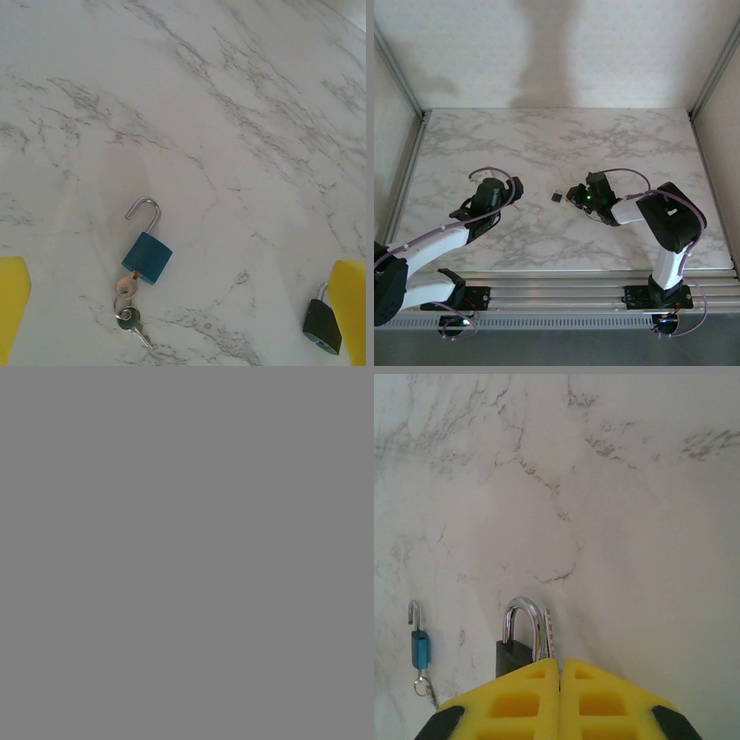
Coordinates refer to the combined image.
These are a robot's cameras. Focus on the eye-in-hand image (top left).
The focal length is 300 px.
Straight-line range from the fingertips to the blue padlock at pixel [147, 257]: 9.7 cm.
